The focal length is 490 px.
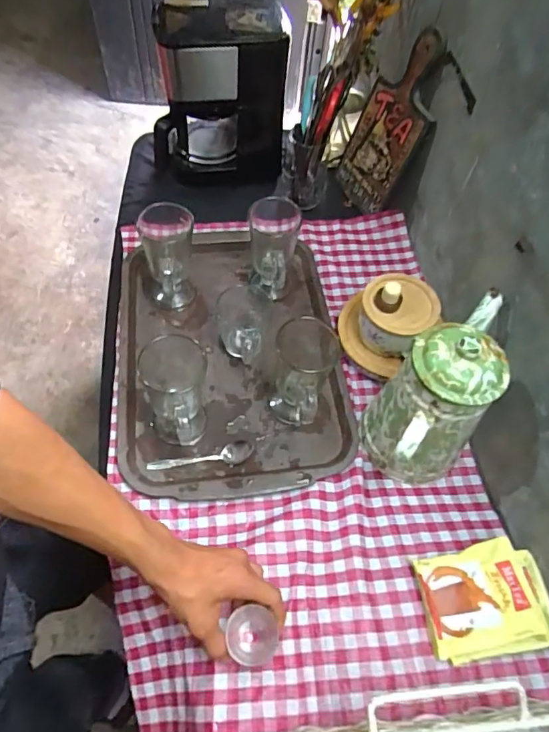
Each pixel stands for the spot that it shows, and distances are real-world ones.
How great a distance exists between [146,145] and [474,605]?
862 millimetres

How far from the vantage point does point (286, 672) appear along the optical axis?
1.582ft

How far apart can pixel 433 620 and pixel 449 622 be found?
1.4cm

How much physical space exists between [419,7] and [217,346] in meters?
0.666

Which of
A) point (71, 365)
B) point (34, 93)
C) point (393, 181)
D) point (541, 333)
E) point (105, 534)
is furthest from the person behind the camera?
point (34, 93)

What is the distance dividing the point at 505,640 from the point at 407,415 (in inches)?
9.14

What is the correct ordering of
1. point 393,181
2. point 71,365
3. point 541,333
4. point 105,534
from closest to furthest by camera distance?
1. point 105,534
2. point 541,333
3. point 393,181
4. point 71,365

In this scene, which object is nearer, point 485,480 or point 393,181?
point 485,480

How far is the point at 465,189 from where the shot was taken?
0.639 meters

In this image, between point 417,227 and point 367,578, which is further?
point 417,227

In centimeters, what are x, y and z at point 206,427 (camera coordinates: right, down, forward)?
(-9.0, 8.0, 65.0)

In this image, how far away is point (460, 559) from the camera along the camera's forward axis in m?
0.528

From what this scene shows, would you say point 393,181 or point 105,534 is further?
point 393,181

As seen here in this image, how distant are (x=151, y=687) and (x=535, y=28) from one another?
2.659 feet

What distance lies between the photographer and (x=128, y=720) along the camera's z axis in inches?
39.81

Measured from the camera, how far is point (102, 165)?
1.767 metres

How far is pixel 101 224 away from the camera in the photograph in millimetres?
1658

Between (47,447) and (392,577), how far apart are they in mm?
388

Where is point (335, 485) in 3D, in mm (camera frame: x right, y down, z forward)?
(74, 145, 605)

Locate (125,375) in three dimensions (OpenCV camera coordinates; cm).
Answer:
(-20.4, 1.3, 66.8)

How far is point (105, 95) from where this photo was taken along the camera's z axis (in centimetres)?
193.0

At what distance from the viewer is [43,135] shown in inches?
69.36

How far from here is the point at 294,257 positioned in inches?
30.83
